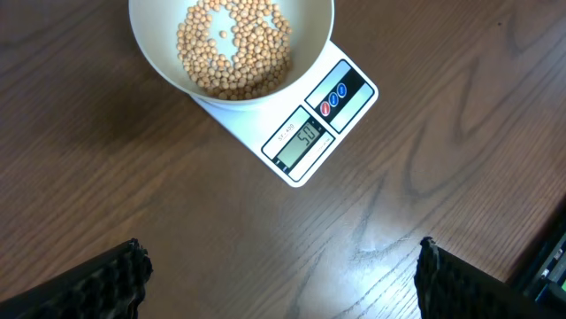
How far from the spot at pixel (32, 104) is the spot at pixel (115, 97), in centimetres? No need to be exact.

Close to 9 centimetres.

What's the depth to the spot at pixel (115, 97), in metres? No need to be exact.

0.32 metres, roughly.

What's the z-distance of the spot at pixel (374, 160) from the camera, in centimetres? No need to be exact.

That's 34 centimetres.

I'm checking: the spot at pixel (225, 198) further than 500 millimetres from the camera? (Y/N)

N

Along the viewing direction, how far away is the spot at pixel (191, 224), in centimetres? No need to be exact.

Its depth is about 32 centimetres.

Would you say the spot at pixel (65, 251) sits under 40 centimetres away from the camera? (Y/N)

Y

